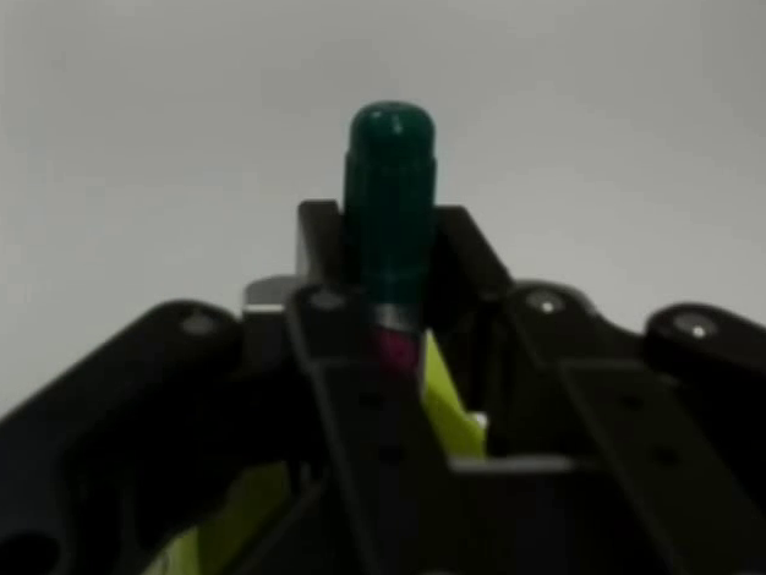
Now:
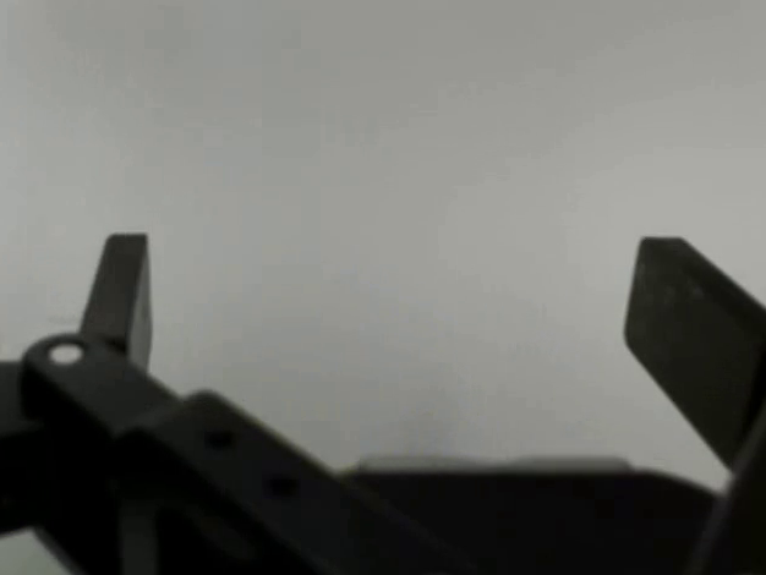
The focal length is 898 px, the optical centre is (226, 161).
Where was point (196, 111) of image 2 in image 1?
[111, 60]
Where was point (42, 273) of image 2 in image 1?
[19, 202]
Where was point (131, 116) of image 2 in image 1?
[59, 71]
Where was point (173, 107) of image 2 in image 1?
[91, 59]
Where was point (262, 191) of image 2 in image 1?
[182, 113]
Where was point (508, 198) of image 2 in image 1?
[378, 90]
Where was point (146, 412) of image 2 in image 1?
on the gripper
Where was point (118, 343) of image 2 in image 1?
on the gripper
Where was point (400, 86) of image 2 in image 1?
[269, 19]
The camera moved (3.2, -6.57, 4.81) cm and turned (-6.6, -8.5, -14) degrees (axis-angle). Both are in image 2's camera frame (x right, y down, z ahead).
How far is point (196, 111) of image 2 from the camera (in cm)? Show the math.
Same point in image 1: (111, 60)
Lens distortion: small
Without the rotation = (111, 60) rotated by (6.6, 8.5, 14) degrees = (284, -54)
Disparity in y = -54 - 111 = -165 px
Pixels from centre = -54 - 161 = -215 px
Depth = (focal length * move down - pixels from centre * move ahead) / disparity = (898 * (-6.57) - (-215) * 4.81) / (-165) = (-5899.86 - (-1034.15)) / (-165) = -4865.71 / (-165) = 29.5 cm
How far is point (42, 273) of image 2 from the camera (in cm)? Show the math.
Same point in image 1: (19, 202)
Lens distortion: small
Without the rotation = (19, 202) rotated by (6.6, 8.5, 14) degrees = (163, 65)
Disparity in y = 65 - 273 = -208 px
Pixels from centre = 65 - 161 = -96 px
Depth = (focal length * move down - pixels from centre * move ahead) / disparity = (898 * (-6.57) - (-96) * 4.81) / (-208) = (-5899.86 - (-461.76)) / (-208) = -5438.1 / (-208) = 26.1 cm
